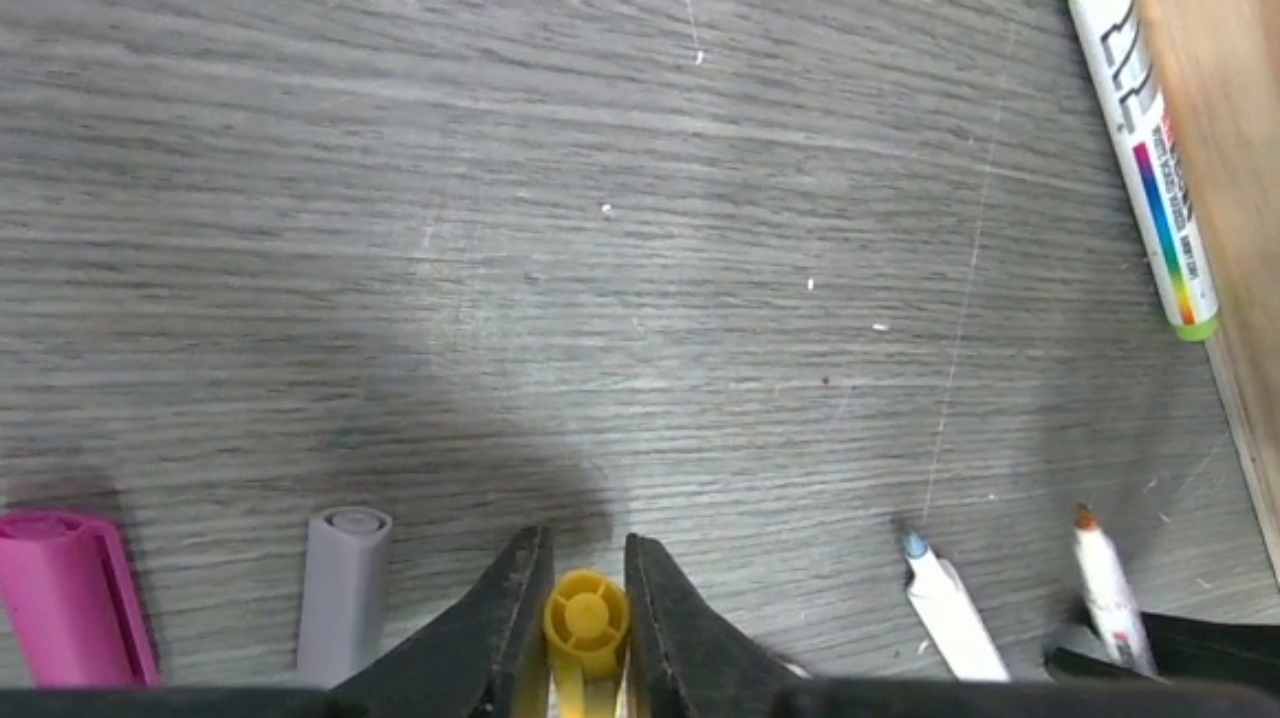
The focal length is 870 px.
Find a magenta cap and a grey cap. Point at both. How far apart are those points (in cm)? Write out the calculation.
Magenta cap: at (58, 567), depth ≈ 10.6 cm
Grey cap: at (346, 536), depth ≈ 12.7 cm
Gap across the image ≈ 3.0 cm
Depth gap = 12.7 - 10.6 = 2.1 cm
Straight-line distance = √(gap across the image² + depth gap²) = √(3.0² + 2.1²) = 3.7 cm
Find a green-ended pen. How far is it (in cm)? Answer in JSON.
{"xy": [1155, 192], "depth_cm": 18.3}
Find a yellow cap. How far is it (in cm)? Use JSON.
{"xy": [587, 611], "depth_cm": 12.2}
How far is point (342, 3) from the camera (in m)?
0.11
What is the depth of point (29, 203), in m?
0.10
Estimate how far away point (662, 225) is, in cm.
14.1
